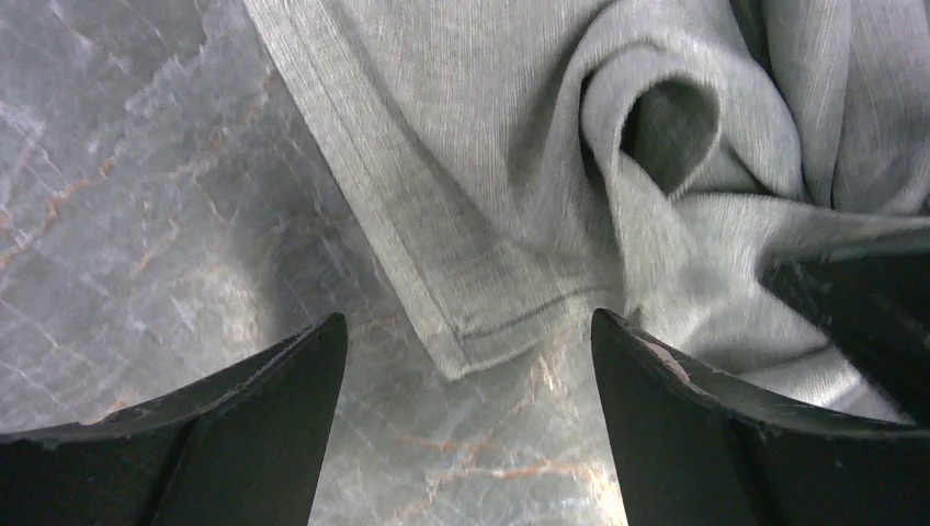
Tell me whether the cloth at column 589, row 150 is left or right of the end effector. Hmm, right.
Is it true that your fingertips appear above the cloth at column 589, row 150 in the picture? No.
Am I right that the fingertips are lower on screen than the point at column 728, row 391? No.
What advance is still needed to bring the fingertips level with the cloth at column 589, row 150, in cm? 4.3 cm forward.
